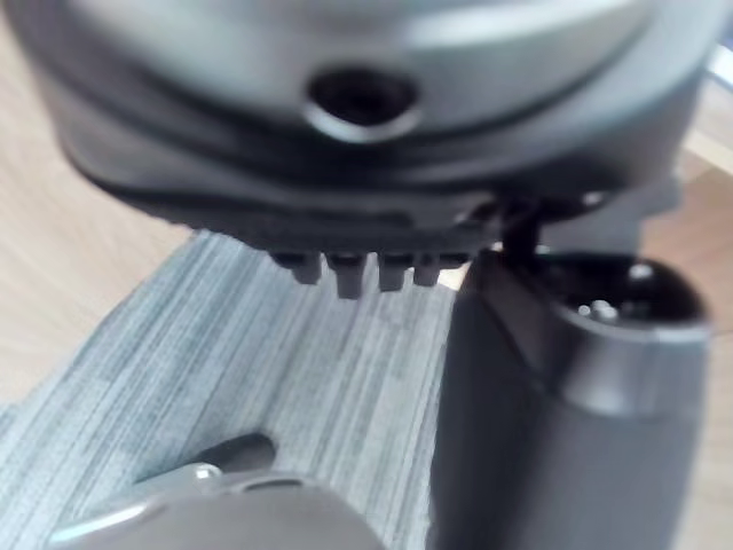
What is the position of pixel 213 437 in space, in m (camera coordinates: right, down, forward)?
(-0.248, 0.205, 0.504)

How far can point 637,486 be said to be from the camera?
44 mm

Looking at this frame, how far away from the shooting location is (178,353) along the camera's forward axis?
0.52 m

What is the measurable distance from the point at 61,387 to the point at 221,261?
0.906 feet

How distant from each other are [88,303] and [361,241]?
0.53 m

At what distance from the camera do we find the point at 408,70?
0.141 ft

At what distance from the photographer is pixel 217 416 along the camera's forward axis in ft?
1.68

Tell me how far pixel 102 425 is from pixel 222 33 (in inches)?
23.50

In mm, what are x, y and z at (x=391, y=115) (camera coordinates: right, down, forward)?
(1, -25, 47)

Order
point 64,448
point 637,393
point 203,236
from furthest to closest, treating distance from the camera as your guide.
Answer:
1. point 203,236
2. point 64,448
3. point 637,393

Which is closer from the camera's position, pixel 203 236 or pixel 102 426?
pixel 102 426

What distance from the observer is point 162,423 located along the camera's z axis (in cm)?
49.2

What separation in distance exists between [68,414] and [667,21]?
0.67 meters

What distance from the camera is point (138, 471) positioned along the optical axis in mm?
469

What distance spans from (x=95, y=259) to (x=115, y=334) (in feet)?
0.51

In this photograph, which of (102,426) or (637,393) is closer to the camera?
(637,393)

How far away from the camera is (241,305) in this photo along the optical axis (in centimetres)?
56.7

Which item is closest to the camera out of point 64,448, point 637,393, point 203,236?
point 637,393

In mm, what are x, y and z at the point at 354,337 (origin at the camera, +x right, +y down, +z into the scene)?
(-49, 72, 602)

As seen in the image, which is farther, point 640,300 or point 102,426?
point 102,426

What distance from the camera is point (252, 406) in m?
0.53

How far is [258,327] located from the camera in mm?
564

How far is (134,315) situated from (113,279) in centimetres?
8.8
